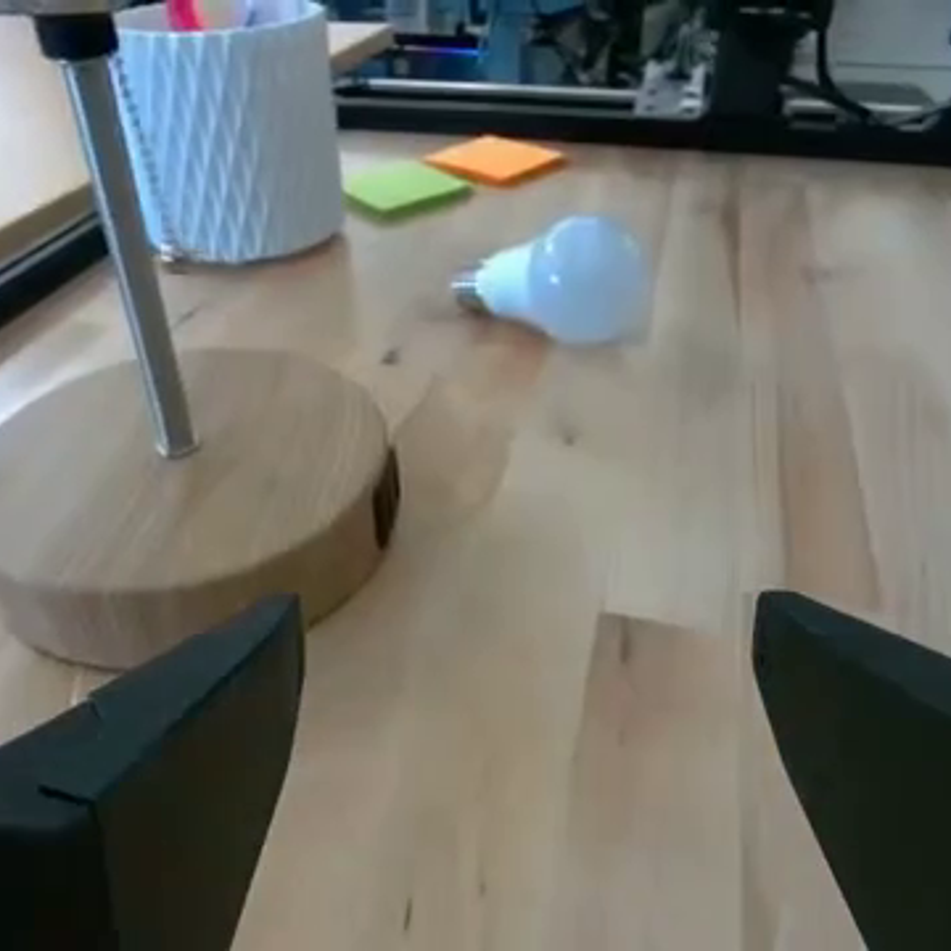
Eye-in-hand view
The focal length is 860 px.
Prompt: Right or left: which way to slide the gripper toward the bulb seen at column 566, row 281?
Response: right

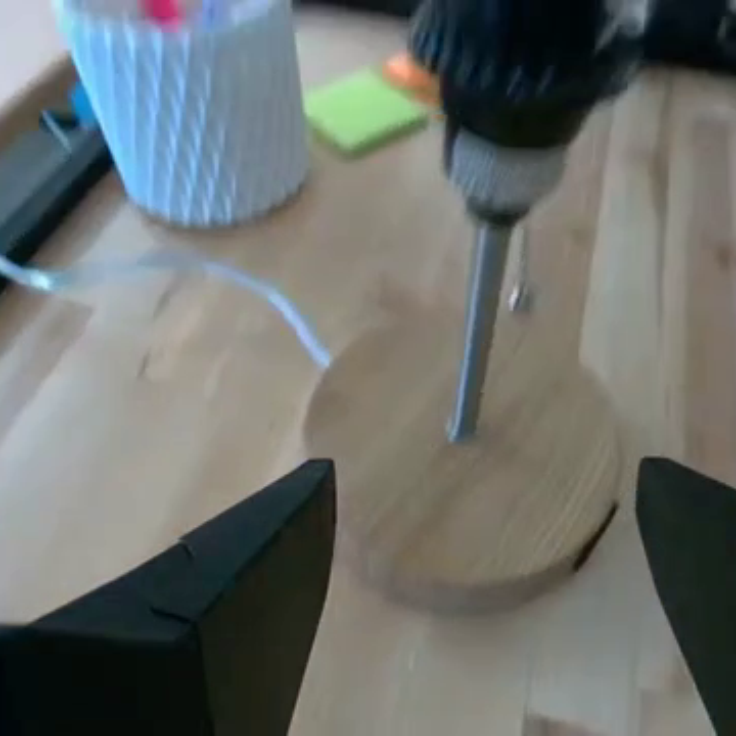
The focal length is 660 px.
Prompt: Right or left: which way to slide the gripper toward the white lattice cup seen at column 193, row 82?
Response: left

